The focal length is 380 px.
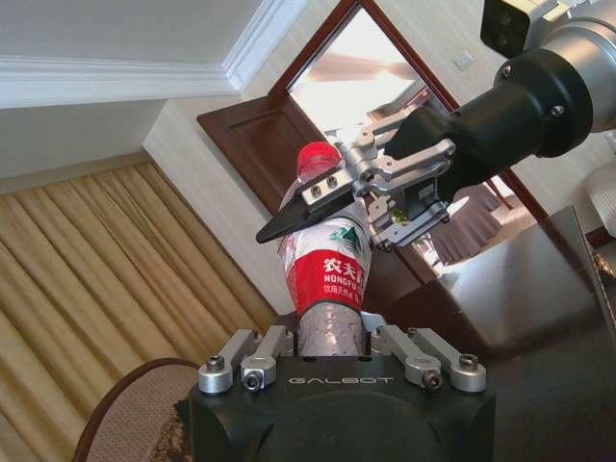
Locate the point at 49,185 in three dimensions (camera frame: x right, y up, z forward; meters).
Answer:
(-1.662, 0.323, 2.405)

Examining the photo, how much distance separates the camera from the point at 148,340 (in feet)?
7.438

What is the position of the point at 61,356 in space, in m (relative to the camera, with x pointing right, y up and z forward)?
(-1.294, -0.630, 1.960)

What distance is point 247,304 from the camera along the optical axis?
292.9 centimetres

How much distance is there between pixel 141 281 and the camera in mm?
2451

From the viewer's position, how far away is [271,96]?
2705 millimetres

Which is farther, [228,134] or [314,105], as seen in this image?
[314,105]

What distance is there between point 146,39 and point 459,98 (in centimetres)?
181.3

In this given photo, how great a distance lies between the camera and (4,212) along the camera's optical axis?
2148mm

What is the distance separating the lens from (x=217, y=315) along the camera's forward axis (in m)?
2.703

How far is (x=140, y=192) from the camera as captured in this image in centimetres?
285.0

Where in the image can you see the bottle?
[325, 279]

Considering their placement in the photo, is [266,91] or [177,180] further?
[266,91]

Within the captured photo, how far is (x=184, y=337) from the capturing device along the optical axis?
96.25 inches

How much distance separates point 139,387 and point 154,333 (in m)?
0.781

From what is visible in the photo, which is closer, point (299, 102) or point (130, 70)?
point (130, 70)

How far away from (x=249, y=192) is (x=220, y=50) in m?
1.168

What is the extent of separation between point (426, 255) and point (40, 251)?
96.92 inches
